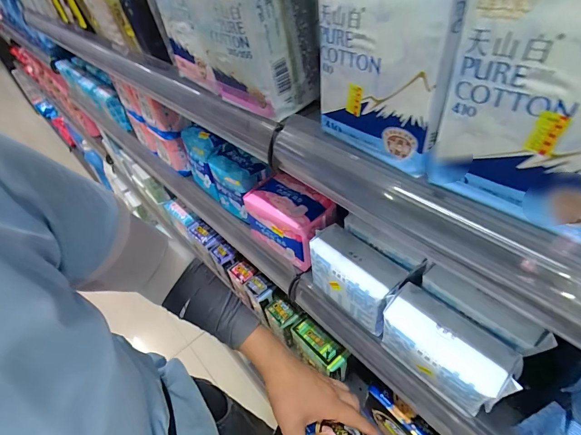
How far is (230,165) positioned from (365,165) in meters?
0.32

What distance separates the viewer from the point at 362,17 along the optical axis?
0.19 m

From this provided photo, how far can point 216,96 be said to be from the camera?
0.36m

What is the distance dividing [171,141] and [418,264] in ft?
1.64

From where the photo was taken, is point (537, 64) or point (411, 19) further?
point (411, 19)

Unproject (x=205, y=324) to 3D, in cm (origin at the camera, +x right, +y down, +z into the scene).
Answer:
(-10.2, 12.8, 37.9)

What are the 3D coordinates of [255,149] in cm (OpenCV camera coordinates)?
(-3.6, -7.1, 32.8)

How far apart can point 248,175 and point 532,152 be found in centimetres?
38.5

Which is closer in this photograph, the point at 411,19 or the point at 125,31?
the point at 411,19

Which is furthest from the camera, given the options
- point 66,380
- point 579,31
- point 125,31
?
point 125,31

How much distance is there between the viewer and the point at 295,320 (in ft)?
2.16

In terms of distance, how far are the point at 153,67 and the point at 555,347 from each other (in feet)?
1.88

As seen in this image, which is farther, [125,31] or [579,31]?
[125,31]

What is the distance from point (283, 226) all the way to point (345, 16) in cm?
27.3

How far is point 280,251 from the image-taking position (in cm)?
47.5

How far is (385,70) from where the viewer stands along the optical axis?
0.19 m

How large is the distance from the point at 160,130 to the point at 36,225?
45.9 cm

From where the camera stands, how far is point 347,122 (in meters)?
0.24

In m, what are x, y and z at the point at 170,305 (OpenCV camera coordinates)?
(-0.145, 0.106, 0.382)

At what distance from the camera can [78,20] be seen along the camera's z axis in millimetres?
633

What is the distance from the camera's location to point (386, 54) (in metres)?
0.19

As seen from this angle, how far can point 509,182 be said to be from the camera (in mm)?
179

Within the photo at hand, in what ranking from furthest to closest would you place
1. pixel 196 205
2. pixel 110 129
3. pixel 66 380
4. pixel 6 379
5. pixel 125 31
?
pixel 110 129 → pixel 196 205 → pixel 125 31 → pixel 66 380 → pixel 6 379
